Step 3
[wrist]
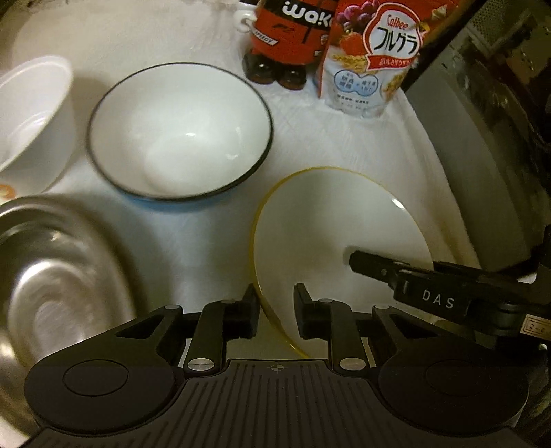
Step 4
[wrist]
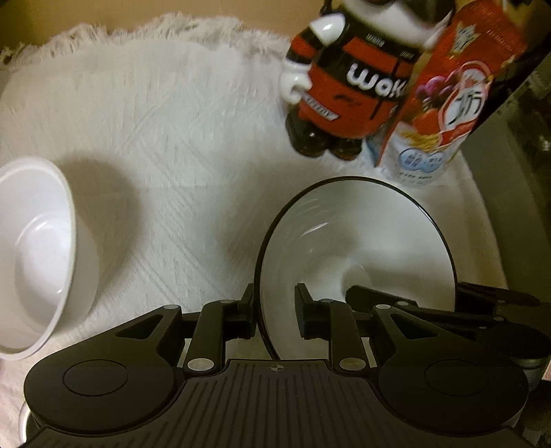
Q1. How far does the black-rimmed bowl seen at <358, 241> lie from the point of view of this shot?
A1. 186 millimetres.

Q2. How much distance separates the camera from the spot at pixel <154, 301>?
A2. 187 millimetres.

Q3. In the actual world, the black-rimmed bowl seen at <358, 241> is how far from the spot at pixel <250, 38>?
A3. 235 millimetres.

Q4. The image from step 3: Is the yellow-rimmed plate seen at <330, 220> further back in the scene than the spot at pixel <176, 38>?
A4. No.

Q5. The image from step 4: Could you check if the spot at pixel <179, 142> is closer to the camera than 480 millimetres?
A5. Yes.

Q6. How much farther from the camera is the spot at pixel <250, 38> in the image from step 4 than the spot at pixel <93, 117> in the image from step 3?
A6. 86 millimetres.

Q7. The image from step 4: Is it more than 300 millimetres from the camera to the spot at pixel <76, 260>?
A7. No.

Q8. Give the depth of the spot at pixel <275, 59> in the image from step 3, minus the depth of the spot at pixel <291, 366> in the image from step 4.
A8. 207 millimetres.

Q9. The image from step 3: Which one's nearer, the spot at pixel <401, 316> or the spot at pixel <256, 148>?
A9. The spot at pixel <401, 316>.

